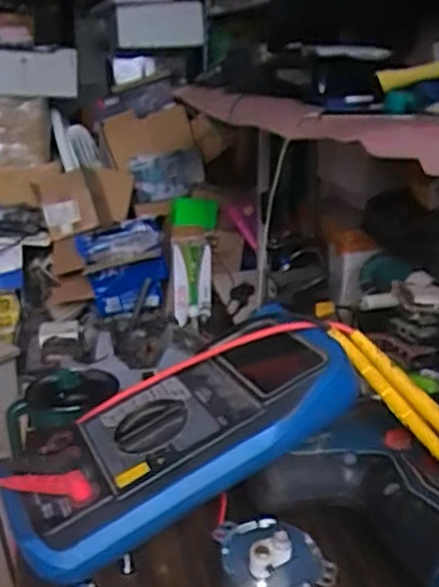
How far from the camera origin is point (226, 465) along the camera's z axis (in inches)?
13.61

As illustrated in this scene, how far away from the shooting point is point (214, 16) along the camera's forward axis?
2625 millimetres

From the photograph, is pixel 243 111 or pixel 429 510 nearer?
pixel 429 510

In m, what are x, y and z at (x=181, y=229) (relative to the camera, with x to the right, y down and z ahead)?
(-0.127, -0.211, 2.255)

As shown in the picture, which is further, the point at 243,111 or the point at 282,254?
the point at 282,254

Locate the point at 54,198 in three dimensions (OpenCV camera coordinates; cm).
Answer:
(-56.5, -32.6, 233.7)

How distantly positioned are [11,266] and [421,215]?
133.3cm

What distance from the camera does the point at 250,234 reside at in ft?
7.58

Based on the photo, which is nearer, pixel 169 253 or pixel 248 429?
pixel 248 429

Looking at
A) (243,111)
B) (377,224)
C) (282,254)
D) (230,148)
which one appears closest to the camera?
(243,111)

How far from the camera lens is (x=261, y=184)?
1988mm

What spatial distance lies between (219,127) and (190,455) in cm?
245.8

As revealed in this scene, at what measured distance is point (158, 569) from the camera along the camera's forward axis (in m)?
0.36

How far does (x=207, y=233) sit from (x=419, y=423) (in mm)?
1939

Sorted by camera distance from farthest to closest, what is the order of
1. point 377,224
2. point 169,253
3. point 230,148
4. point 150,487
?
1. point 230,148
2. point 169,253
3. point 377,224
4. point 150,487

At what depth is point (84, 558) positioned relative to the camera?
0.32 meters

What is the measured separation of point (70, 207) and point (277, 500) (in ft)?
6.62

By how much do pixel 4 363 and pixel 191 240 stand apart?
0.69 metres

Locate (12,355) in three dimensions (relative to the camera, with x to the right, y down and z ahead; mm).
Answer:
(-589, 177, 1928)

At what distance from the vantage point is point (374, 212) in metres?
1.77

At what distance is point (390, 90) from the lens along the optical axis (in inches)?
47.92

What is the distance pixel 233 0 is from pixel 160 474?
2428 mm

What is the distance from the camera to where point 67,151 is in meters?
2.35
